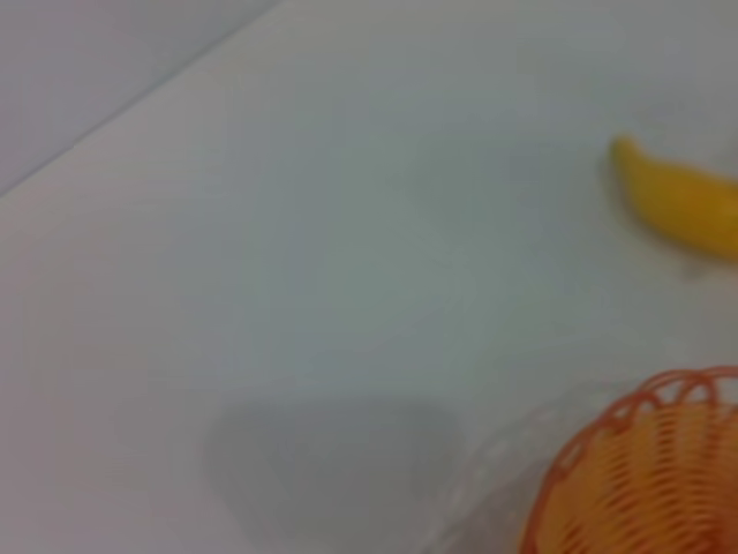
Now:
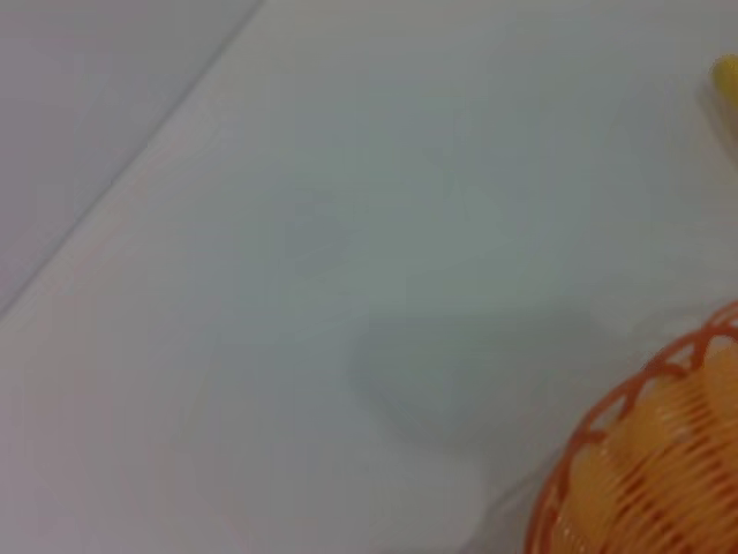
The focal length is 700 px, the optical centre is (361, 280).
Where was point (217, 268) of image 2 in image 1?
[175, 214]
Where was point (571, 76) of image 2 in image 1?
[500, 134]
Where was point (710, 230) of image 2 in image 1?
[585, 266]
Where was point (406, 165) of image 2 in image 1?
[355, 169]
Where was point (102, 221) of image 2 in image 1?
[73, 154]
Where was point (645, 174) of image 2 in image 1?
[543, 217]
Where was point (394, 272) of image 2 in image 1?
[331, 248]
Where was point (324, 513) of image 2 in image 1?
[236, 419]
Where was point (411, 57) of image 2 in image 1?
[374, 89]
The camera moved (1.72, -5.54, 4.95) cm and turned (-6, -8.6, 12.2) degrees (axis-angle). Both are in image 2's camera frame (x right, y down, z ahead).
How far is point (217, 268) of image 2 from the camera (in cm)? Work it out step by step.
In image 1: (175, 214)
Lens distortion: small
With the camera's turn undone = (175, 214) rotated by (6, 8.6, -12.2) degrees = (265, 172)
Shift in y = 172 - 268 = -96 px
Pixels from centre = 172 - 280 = -108 px
Depth = (focal length * move down - pixels from centre * move ahead) / shift = (700 * (-5.54) - (-108) * 4.95) / (-96) = (-3878 - (-534.6)) / (-96) = -3343.4 / (-96) = 34.8 cm
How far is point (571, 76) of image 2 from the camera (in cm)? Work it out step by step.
In image 1: (500, 134)
Lens distortion: small
With the camera's turn undone = (500, 134) rotated by (6, 8.6, -12.2) degrees = (574, 8)
Shift in y = 8 - 76 = -68 px
Pixels from centre = 8 - 280 = -272 px
Depth = (focal length * move down - pixels from centre * move ahead) / shift = (700 * (-5.54) - (-272) * 4.95) / (-68) = (-3878 - (-1346.4)) / (-68) = -2531.6 / (-68) = 37.2 cm
